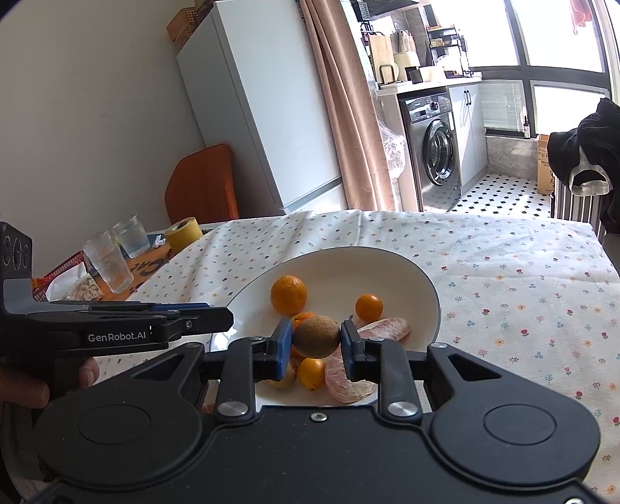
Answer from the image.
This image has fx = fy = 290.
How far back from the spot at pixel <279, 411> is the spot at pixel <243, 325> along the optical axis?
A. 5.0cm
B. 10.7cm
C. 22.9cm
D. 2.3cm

C

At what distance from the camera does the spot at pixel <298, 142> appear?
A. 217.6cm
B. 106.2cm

B

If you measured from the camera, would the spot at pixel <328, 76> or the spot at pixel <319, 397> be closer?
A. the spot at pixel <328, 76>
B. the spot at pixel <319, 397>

B

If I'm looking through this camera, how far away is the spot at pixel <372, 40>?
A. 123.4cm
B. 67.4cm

A

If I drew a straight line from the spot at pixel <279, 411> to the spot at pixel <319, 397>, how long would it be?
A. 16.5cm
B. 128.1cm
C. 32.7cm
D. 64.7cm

A

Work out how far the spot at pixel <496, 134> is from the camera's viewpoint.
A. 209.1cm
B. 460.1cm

A

